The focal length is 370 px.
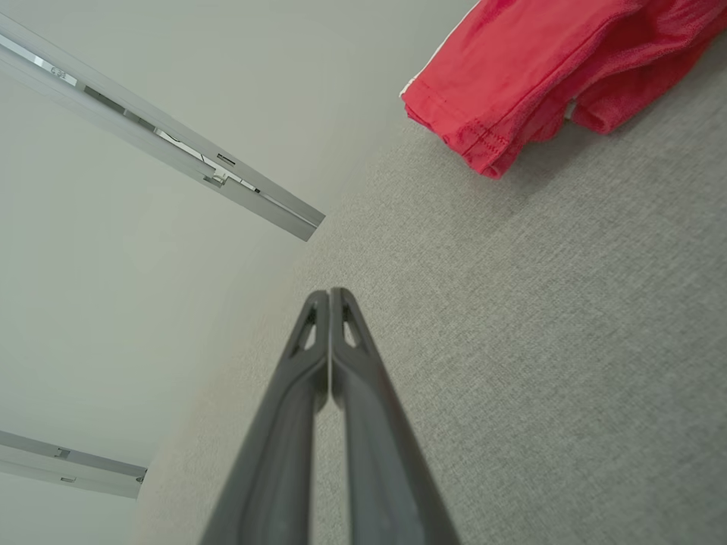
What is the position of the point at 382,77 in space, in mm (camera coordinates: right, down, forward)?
(33, -346, 668)

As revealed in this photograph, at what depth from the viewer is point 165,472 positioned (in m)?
0.475

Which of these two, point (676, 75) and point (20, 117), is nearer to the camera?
point (676, 75)

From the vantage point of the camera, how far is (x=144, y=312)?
2.682 feet

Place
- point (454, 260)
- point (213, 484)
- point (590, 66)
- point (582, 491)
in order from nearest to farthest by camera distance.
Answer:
point (582, 491) → point (590, 66) → point (454, 260) → point (213, 484)

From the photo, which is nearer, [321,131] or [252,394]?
[252,394]

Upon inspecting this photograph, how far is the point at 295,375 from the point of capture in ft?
0.239

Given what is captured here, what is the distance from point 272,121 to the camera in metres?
0.665

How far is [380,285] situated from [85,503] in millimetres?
1200

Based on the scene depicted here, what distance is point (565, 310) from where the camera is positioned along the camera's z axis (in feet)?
0.580

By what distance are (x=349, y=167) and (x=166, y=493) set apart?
2.016 ft

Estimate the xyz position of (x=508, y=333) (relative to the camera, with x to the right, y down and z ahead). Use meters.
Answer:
(0.070, 0.030, 0.191)

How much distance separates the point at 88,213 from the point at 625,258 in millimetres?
828

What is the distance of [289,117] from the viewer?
66.9cm

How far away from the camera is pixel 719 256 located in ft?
0.477

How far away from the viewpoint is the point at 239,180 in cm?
70.9

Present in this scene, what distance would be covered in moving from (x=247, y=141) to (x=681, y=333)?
0.679m
